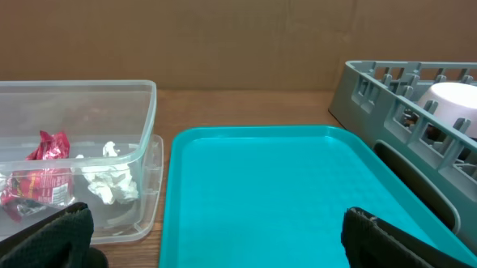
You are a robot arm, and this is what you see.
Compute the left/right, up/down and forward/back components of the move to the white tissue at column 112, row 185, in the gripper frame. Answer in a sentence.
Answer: The TCP reaches the white tissue at column 112, row 185 after a tool-frame translation of 0.102 metres to the left, 0.093 metres down and 0.132 metres forward.
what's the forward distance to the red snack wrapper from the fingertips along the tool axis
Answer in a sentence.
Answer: Depth-wise, along the approach, the red snack wrapper lies in front of the fingers by 0.142 metres.
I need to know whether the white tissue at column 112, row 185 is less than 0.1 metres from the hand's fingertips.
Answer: No.
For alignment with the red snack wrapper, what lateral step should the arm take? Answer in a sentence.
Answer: Taken left-right from the claw, the red snack wrapper is located 0.179 metres to the left.
